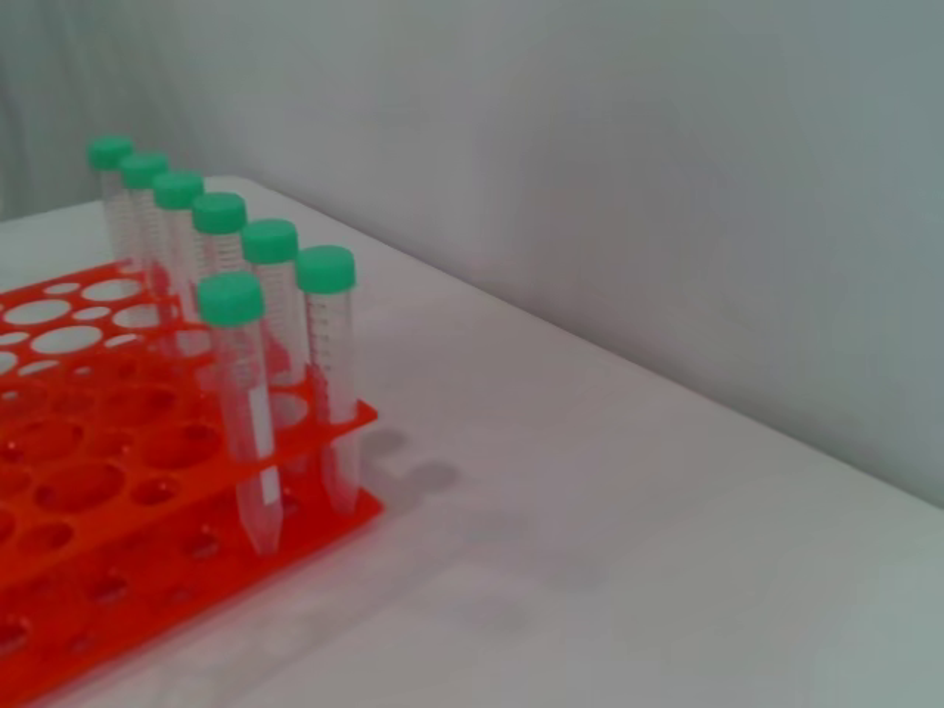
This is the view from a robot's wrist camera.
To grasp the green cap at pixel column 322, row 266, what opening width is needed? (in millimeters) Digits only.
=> 20
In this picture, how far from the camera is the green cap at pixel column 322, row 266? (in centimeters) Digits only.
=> 30.0
